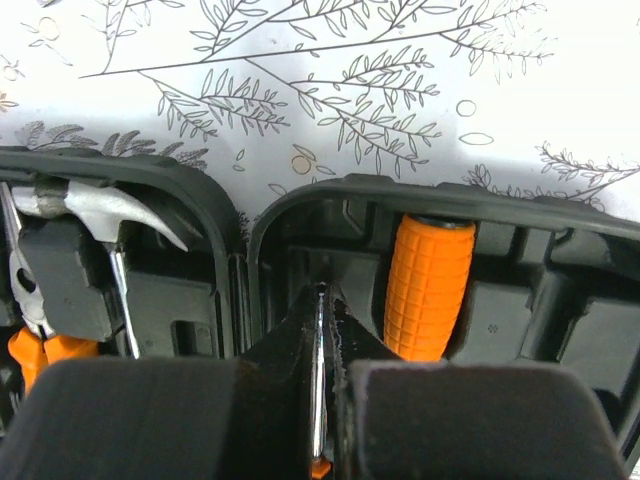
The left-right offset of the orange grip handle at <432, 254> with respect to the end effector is four centimetres right.
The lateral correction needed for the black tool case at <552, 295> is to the right.
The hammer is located nine centimetres from the end effector's fingertips.
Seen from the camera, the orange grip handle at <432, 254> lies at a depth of thirteen centimetres.
